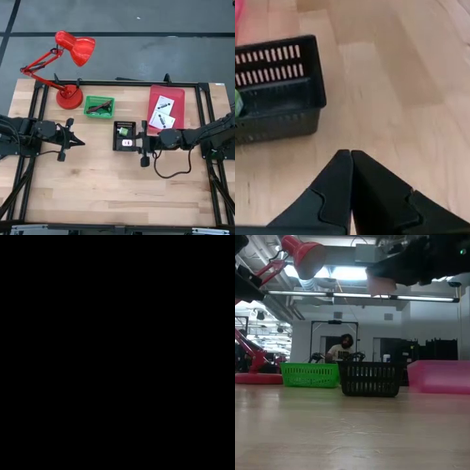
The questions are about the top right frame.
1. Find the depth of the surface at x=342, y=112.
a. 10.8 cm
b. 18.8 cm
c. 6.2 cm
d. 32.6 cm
d
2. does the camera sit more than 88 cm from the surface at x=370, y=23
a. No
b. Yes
a
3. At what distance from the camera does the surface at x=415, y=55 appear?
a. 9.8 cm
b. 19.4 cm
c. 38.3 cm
c
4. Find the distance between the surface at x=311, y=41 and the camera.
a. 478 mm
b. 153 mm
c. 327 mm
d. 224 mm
c
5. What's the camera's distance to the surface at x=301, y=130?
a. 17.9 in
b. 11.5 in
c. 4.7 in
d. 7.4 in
b
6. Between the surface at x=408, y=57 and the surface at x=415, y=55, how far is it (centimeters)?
0.9 cm
